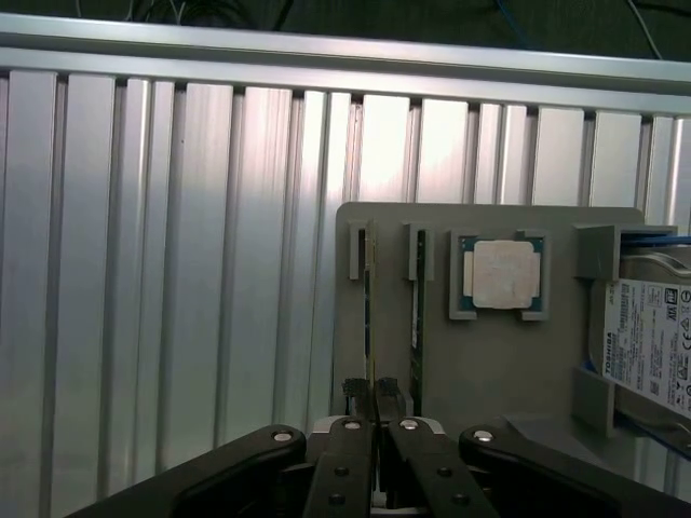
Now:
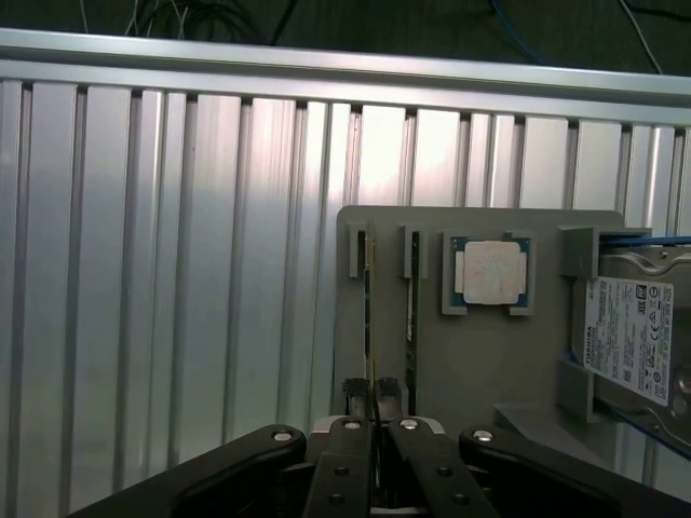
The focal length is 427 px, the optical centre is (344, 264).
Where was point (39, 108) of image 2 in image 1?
[16, 97]
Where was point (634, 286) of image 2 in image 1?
[662, 290]
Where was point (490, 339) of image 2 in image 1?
[501, 346]
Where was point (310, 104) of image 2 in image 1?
[307, 93]
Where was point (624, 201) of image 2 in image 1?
[644, 197]
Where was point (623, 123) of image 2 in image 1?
[643, 114]
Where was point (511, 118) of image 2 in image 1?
[523, 108]
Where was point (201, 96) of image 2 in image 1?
[190, 85]
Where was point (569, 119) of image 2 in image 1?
[585, 109]
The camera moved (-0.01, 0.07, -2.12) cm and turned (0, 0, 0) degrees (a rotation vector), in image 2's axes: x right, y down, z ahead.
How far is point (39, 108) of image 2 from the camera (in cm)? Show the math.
In image 1: (16, 97)
Lens distortion: small
Corrected for the turn = (16, 97) rotated by (0, 0, 0) degrees = (16, 97)
Disparity in x = 16 - 39 = -23 px
Pixels from centre = 16 - 344 = -328 px
Depth = (focal length * move right - pixels from centre * move ahead) / disparity = (427 * (-0.01) - (-328) * (-2.12)) / (-23) = (-4.27 - 695.36) / (-23) = -699.63 / (-23) = 30.4 cm
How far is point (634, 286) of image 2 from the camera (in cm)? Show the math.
In image 1: (662, 290)
Lens distortion: small
Corrected for the turn = (662, 290) rotated by (0, 0, 0) degrees = (662, 290)
Disparity in x = 662 - 634 = 28 px
Pixels from centre = 662 - 344 = 318 px
Depth = (focal length * move right - pixels from centre * move ahead) / disparity = (427 * (-0.01) - 318 * (-2.12)) / 28 = (-4.27 - (-674.16)) / 28 = 669.89 / 28 = 23.9 cm
